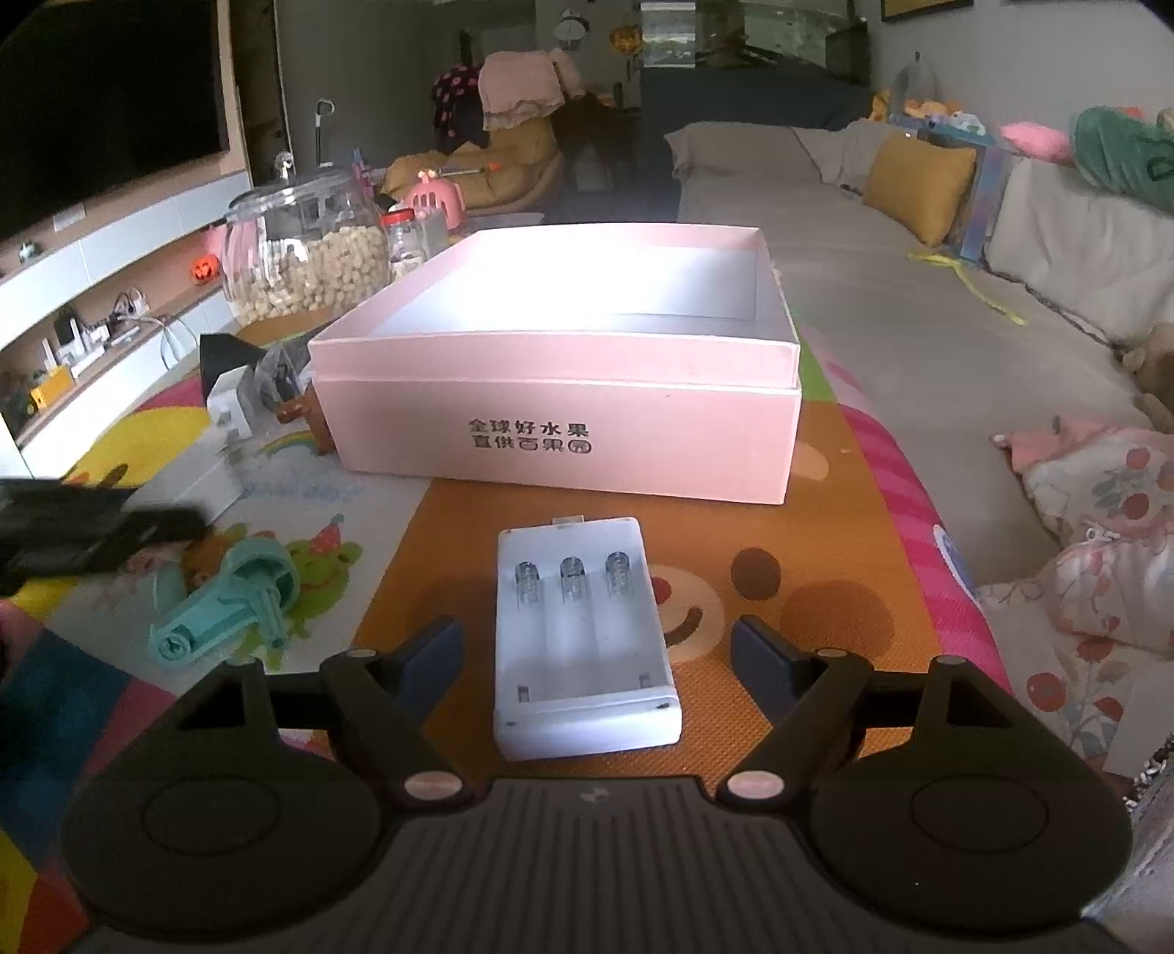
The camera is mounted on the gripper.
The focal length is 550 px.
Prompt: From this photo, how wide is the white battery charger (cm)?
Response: 4.2cm

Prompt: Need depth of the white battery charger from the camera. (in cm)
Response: 13.4cm

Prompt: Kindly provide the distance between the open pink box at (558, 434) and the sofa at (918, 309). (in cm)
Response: 61.0cm

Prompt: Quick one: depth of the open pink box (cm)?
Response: 20.6cm

